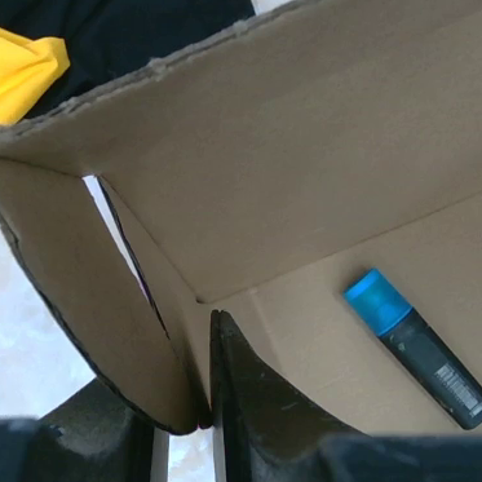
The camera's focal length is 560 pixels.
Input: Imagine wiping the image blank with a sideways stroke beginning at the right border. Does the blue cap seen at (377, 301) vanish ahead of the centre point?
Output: Yes.
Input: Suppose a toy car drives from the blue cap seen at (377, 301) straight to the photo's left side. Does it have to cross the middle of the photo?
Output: Yes.
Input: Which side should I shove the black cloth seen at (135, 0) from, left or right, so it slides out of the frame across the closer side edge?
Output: Right.
